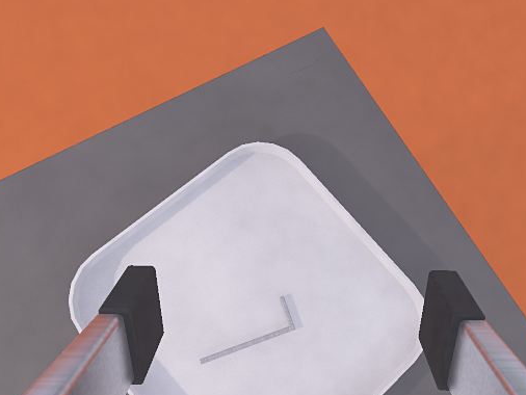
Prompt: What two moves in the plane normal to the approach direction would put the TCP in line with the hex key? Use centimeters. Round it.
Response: left 2, then down 11

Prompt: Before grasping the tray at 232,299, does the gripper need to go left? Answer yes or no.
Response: yes

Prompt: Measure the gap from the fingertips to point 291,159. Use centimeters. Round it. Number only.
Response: 20

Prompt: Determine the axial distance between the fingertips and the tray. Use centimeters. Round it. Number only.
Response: 14

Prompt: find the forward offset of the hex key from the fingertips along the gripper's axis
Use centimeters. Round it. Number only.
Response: 12

